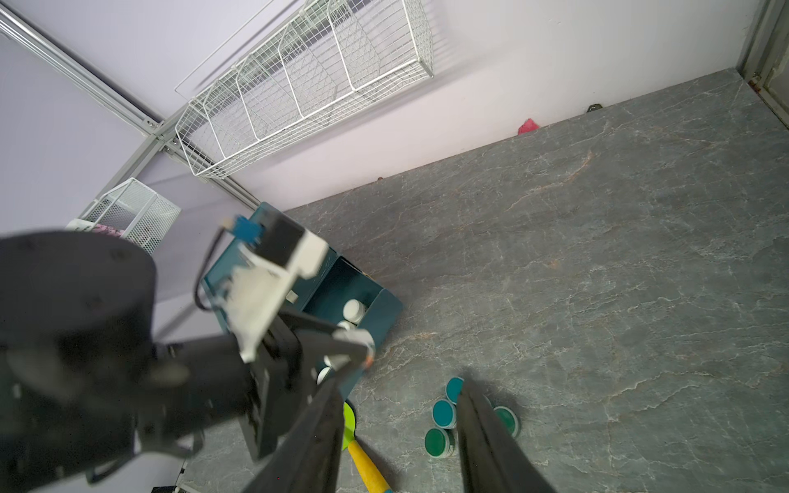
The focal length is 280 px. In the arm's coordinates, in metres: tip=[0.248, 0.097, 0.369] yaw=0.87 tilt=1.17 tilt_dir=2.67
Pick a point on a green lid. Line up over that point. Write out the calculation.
Green lid: pixel (437, 444)
Going straight down, the gripper lands at: (534, 448)
Offset right in the picture ~ -0.120 m
Offset up in the picture ~ 0.005 m
Picture right, in the arm's axes = (cos(yaw), sin(yaw)) = (cos(0.87), sin(0.87)) = (0.645, 0.764)
Picture up, in the arm's axes = (-sin(yaw), cos(yaw)) = (-0.764, 0.645)
Move = offset right * picture right + offset up * picture up = -0.120 * (0.645, 0.764) + 0.005 * (-0.764, 0.645) = (-0.081, -0.088) m
Goal = tip + move = (0.248, 0.097) + (-0.081, -0.088) = (0.167, 0.009) m
Distance to move = sqrt((-0.081)**2 + (-0.088)**2) = 0.120 m
Lined up before the move (within 0.02 m)? 0.120 >= 0.02, so no
